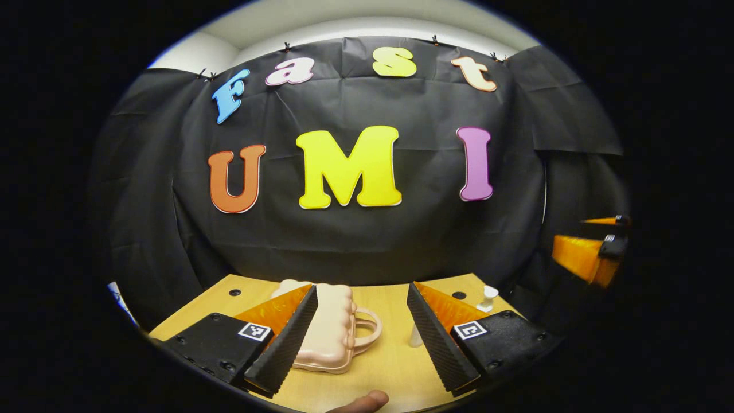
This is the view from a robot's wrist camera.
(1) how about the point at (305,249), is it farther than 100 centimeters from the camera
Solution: no
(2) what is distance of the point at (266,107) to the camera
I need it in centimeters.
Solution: 51.6 centimeters or so.
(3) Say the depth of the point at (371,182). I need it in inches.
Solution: Close to 21.8 inches.
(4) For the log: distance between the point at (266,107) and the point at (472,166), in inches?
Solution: Looks like 31.4 inches.
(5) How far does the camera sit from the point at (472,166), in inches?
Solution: Roughly 21.2 inches from the viewpoint.
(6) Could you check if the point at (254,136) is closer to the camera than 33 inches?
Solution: yes
